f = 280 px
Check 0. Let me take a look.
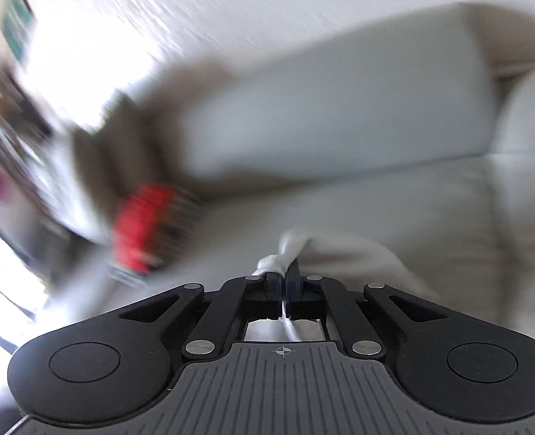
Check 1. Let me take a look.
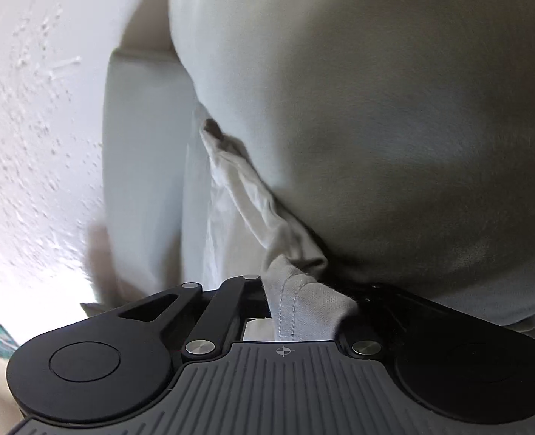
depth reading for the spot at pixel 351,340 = 6.2 centimeters.
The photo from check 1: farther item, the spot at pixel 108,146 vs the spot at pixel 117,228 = The spot at pixel 117,228.
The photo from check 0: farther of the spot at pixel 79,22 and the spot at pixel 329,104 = The spot at pixel 79,22.
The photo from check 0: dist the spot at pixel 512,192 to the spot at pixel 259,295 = 37.0 centimeters.
